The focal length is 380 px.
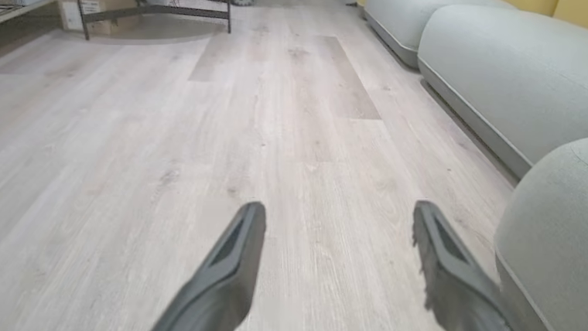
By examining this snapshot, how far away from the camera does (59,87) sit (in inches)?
56.84

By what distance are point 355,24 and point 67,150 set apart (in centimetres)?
210.0

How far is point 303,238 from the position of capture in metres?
0.814

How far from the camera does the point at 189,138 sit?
117.1cm

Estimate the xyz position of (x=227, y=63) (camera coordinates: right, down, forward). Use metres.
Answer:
(-0.296, -0.459, 1.755)

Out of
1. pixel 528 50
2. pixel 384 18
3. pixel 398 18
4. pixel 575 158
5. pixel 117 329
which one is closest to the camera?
pixel 575 158

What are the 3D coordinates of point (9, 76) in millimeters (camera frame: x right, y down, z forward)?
(-1045, -331, 1517)

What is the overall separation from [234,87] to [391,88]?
657 mm

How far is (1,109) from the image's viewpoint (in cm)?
128.7

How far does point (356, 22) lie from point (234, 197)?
7.108 ft

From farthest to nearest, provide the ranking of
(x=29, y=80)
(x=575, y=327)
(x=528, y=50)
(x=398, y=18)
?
(x=398, y=18) > (x=29, y=80) > (x=528, y=50) > (x=575, y=327)

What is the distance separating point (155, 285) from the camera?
0.711 meters

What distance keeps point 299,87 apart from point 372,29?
1.247 metres

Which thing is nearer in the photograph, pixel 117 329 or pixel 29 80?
pixel 117 329

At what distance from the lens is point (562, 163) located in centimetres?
50.8

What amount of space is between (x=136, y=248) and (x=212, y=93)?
0.803 meters

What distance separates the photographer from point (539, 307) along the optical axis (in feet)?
1.664

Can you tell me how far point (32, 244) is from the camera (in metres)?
0.794

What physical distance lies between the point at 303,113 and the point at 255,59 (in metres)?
0.625

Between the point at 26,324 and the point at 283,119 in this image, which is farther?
the point at 283,119

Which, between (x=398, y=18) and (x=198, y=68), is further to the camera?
(x=398, y=18)

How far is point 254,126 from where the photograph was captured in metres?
1.249

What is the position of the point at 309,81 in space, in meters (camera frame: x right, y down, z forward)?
(0.064, -0.360, 1.623)
